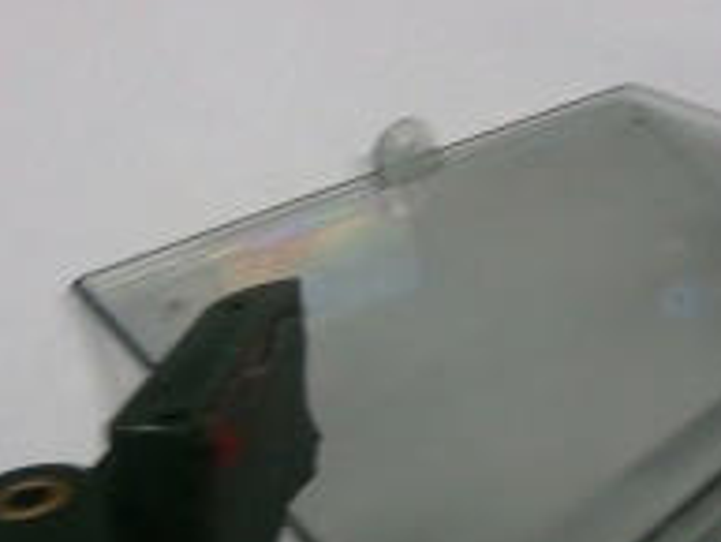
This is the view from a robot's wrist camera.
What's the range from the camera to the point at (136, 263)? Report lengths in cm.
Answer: 19.3
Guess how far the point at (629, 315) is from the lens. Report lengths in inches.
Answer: 7.8
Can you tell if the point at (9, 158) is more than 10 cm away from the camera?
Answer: Yes
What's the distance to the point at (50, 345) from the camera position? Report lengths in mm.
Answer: 175
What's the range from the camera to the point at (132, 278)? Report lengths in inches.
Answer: 7.5
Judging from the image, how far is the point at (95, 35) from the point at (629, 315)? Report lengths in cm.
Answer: 17.5
